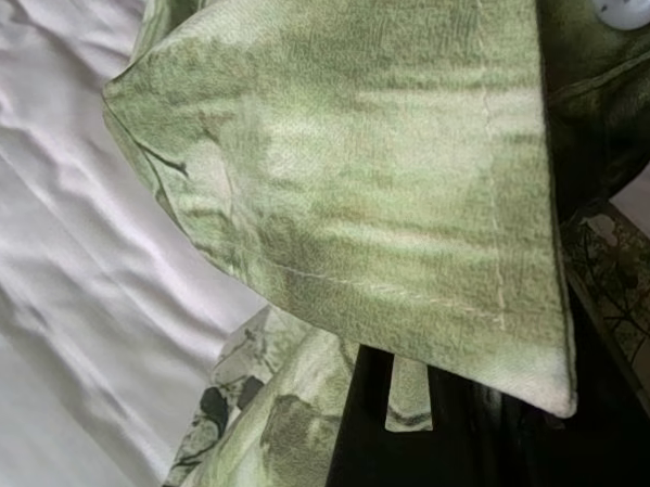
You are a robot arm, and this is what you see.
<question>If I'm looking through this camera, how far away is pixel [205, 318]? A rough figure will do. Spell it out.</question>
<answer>thirty-six centimetres</answer>
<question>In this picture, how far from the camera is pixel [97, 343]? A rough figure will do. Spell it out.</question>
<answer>thirty-five centimetres</answer>
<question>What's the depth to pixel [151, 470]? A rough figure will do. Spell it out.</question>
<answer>thirty-one centimetres</answer>
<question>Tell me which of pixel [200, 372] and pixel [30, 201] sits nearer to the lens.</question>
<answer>pixel [200, 372]</answer>
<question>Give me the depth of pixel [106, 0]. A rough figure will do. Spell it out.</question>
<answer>fifty-one centimetres</answer>
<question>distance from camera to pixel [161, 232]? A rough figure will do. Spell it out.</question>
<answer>thirty-nine centimetres</answer>
